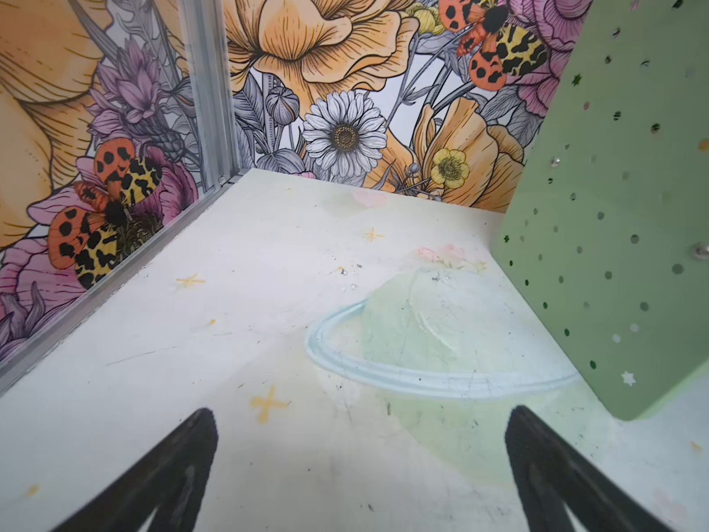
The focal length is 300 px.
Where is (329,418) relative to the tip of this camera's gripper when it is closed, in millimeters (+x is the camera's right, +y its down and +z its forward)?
(-18, 42, 98)

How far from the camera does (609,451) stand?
195mm

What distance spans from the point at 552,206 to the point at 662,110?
9.6 cm

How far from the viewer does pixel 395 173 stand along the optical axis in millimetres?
474

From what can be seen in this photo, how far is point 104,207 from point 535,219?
434 millimetres

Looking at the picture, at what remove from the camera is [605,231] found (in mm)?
218

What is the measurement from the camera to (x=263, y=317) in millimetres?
250

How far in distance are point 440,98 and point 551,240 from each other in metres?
0.246

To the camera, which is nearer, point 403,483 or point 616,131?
point 403,483

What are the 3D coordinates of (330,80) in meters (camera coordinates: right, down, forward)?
(-0.034, -0.244, 0.414)

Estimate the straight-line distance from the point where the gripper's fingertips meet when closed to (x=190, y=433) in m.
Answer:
0.048

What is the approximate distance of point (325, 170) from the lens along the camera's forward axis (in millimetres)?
489

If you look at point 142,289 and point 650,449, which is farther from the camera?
point 142,289

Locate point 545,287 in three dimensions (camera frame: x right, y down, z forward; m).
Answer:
(0.179, 0.018, 0.275)

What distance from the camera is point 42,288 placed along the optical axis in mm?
265

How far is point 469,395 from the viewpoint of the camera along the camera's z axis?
0.216m

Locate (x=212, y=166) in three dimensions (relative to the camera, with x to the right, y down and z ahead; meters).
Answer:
(-0.222, -0.146, 0.470)

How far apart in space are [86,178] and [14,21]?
0.112 m

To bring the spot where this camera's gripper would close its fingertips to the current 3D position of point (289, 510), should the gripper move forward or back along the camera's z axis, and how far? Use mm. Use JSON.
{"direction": "forward", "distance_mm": 62}

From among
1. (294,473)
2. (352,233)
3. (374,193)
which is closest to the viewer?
(294,473)

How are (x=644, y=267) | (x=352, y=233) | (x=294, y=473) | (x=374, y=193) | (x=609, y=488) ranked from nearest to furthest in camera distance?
(x=609, y=488), (x=294, y=473), (x=644, y=267), (x=352, y=233), (x=374, y=193)

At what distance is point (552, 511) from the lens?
81 mm

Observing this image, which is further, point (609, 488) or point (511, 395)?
point (511, 395)

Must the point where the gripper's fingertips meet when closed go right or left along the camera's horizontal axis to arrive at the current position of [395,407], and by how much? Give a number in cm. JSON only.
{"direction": "right", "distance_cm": 2.5}

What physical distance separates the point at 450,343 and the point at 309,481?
142 mm

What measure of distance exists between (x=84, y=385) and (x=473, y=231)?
1.325 feet

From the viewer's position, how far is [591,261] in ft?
0.752
